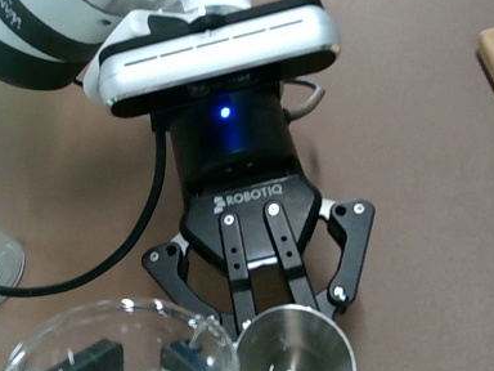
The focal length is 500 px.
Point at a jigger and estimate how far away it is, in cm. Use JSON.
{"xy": [293, 347], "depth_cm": 21.5}
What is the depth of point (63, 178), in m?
0.496
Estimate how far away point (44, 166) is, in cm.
51.5
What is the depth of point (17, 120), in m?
0.576
